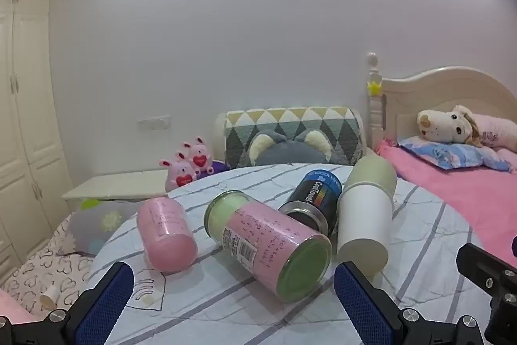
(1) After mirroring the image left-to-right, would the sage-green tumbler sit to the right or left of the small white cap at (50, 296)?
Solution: Left
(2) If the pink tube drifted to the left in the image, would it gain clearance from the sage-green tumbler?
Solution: Yes
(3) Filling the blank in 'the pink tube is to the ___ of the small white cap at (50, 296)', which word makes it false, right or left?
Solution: Left
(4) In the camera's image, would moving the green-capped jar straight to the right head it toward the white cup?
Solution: Yes
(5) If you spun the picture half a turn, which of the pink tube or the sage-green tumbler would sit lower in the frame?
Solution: The sage-green tumbler
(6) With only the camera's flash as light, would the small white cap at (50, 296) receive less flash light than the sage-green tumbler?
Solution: Yes
